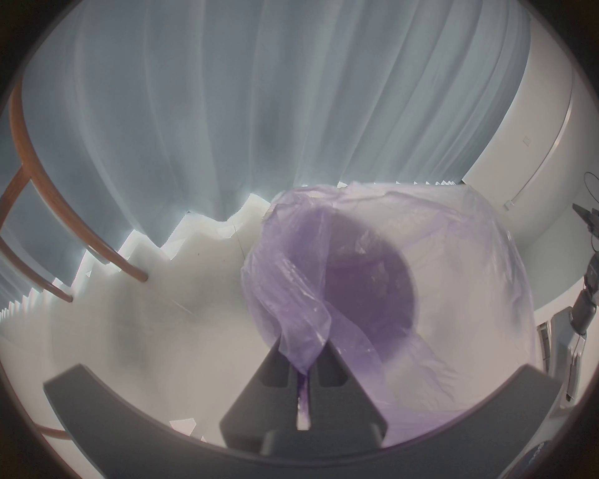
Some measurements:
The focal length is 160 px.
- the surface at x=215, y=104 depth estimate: 8.2 in
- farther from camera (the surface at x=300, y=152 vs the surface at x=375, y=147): the surface at x=375, y=147
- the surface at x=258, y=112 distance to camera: 12.0 in
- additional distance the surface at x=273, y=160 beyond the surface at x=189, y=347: 4.8 in
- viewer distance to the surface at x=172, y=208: 14.2 in
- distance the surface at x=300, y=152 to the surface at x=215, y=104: 8.2 in
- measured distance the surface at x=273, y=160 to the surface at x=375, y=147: 14.8 in
